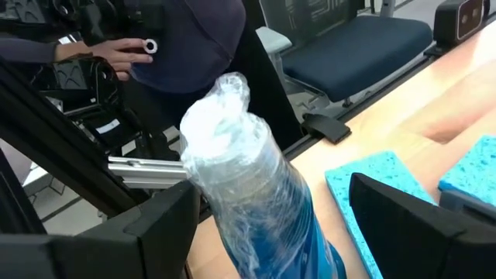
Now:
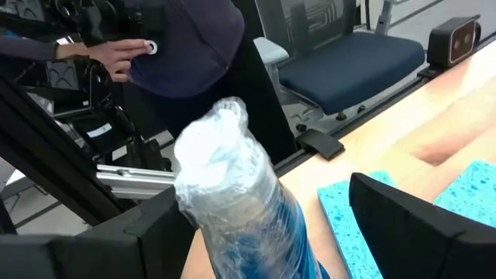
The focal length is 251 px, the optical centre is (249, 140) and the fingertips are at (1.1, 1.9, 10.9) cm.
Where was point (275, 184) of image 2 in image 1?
[280, 158]
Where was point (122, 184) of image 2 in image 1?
[134, 174]
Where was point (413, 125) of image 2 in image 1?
[420, 104]
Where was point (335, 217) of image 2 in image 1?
[343, 198]
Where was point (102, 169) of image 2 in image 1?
[114, 160]
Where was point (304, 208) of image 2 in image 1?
[312, 190]
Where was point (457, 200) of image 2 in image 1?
[466, 175]
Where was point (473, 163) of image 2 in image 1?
[482, 138]
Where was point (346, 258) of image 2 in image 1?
[355, 236]
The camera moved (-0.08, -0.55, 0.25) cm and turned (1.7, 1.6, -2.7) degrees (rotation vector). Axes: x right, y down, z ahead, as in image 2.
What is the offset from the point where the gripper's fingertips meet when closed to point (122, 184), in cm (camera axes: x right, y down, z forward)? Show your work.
In image 1: (134, 174)
Lens distortion: small
With the camera's turn undone = (134, 174) rotated by (-1.7, -1.6, 2.7) degrees = (123, 176)
Disparity in y = 176 − 184 = -8 px, too small to triangulate
Depth ≈ 19.7 cm
Right of the camera = (x − centre x) × depth ÷ focal length = (122 − 249) × 19.7 ÷ 251 = -10.0 cm
Down from the camera = (y − centre y) × depth ÷ focal length = (184 − 140) × 19.7 ÷ 251 = 3.5 cm
From the fingertips = (right, down, depth) − fingertips = (-10.0, 3.5, 19.7) − (1.1, 1.9, 10.9) = (-11.1, 1.6, 8.8) cm
If I closed now, would that point be between the fingertips? no
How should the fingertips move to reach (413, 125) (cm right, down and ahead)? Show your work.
In image 1: (420, 104)
Lens distortion: small
With the camera's turn undone = (420, 104) rotated by (-1.7, -1.6, 2.7) degrees = (411, 120)
Disparity in y = 120 − 125 = -5 px, too small to triangulate
Depth ≈ 26.4 cm
Right of the camera ≈ 17.5 cm
Down from the camera ≈ -1.6 cm
From the fingertips = (right, down, depth) − fingertips = (17.5, -1.6, 26.4) − (1.1, 1.9, 10.9) = (16.4, -3.5, 15.5) cm
If I closed now, would that point be between the fingertips? no
